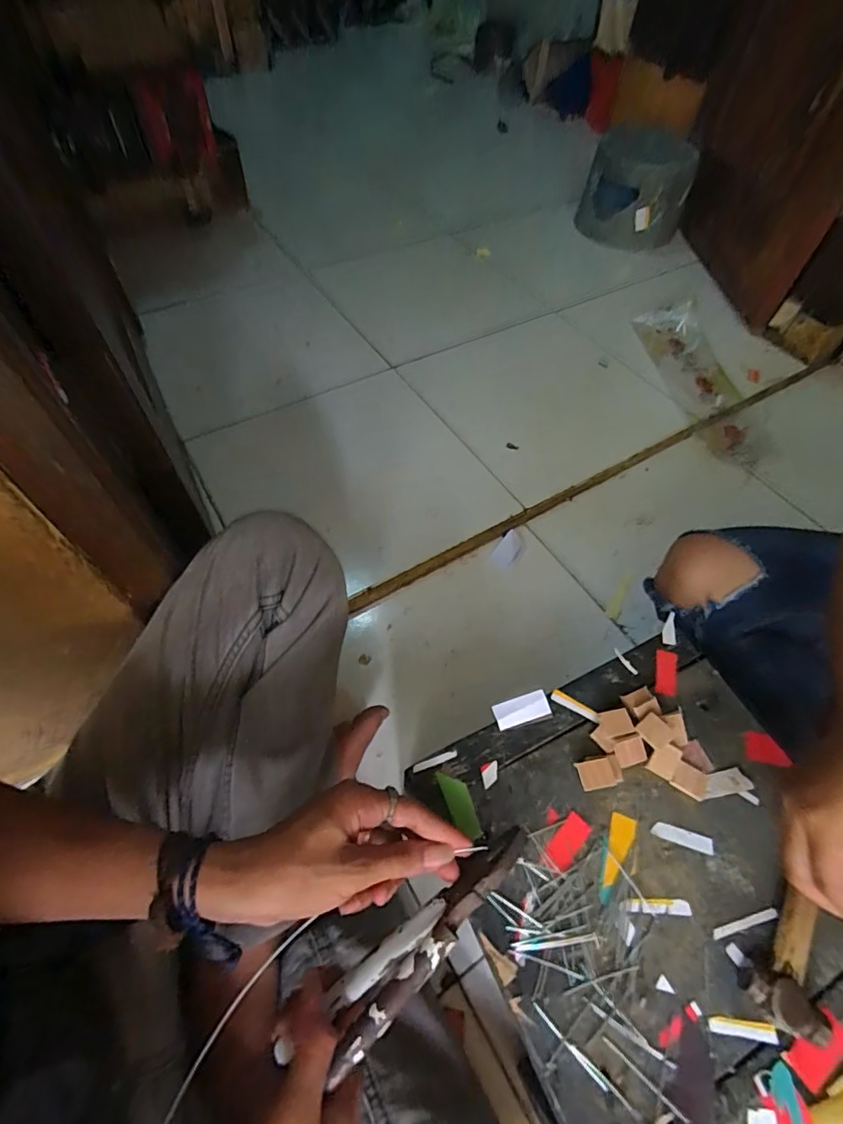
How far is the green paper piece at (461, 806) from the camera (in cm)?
37.3
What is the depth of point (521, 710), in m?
0.401
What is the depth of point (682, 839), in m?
0.359
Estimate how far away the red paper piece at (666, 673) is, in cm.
43.3
